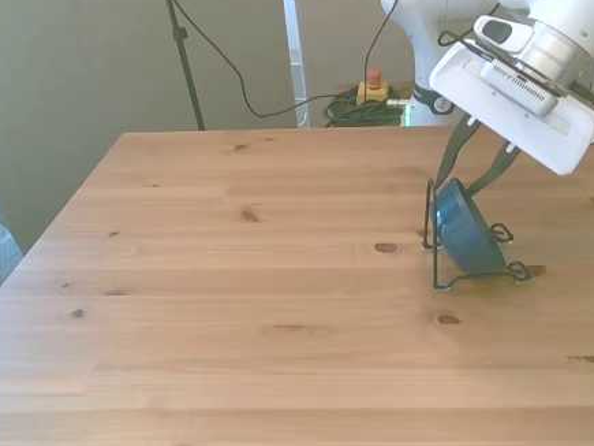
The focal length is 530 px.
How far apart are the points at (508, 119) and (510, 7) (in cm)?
14.1
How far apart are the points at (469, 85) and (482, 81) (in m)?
0.016
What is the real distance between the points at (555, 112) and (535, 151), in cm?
4.7
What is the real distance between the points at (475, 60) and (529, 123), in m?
0.096
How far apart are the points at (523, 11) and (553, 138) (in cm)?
16.3
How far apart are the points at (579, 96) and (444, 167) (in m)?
0.172
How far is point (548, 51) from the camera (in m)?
0.568
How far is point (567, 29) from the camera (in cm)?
56.2
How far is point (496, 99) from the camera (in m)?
0.615
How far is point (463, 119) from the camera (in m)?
0.636
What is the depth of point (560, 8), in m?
0.568
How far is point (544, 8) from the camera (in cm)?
58.2
